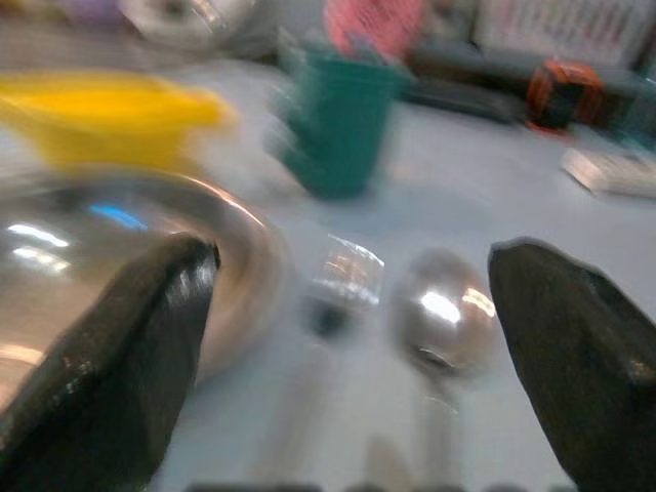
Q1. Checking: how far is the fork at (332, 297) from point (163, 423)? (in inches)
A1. It's about 4.6 in.

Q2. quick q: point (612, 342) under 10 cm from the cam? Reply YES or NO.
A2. YES

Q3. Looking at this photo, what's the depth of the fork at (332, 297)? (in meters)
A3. It's 0.183 m away.

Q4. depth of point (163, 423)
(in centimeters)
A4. 7.0 cm.

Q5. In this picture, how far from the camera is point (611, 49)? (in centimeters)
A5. 59.2 cm or so.

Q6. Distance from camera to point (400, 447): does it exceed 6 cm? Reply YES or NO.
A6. YES

